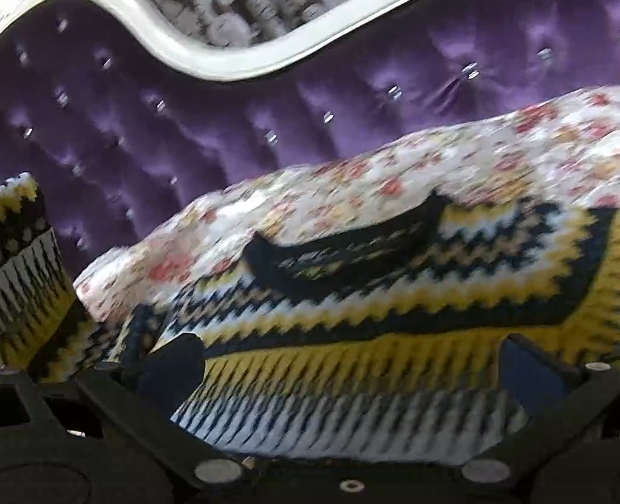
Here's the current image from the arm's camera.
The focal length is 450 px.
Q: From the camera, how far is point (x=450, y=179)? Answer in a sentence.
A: Its depth is about 37.4 cm.
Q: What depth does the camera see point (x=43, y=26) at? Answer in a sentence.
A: It's about 59.4 cm away.
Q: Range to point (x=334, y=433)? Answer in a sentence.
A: The depth is 21.4 cm.
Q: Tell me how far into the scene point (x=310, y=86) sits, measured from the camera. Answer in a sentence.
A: The camera is 53.9 cm from point (x=310, y=86).
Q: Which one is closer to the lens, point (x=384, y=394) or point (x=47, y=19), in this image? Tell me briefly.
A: Going with point (x=384, y=394).
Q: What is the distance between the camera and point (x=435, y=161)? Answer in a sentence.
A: It's 40.4 cm away.
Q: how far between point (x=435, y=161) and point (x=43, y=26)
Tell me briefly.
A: About 66.8 cm.
